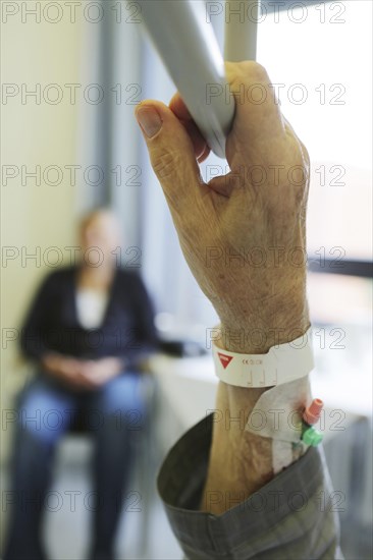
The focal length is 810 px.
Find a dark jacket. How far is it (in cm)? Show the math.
Position in the image: (94, 342)
Edges: (25, 321), (153, 321)
Span in pixels = 153 - 25 = 128 px
Actual span: about 46.0 cm
Distance from the camera = focal length * actual span / span in pixels = 810 * 46.0 / 128 = 291.1 cm
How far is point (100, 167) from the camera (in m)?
3.438
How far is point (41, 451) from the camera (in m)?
2.719
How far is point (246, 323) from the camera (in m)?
0.942
